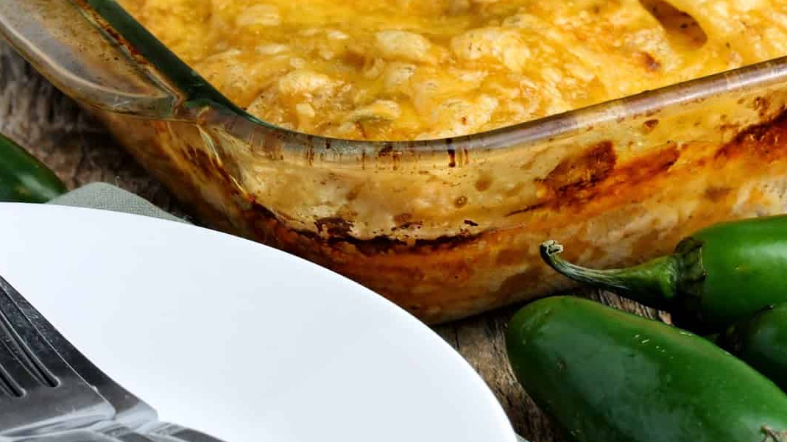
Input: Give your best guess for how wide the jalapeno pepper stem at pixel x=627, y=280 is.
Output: 0.7 cm
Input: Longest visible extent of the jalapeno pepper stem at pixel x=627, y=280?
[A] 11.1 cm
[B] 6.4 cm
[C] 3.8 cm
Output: [C]
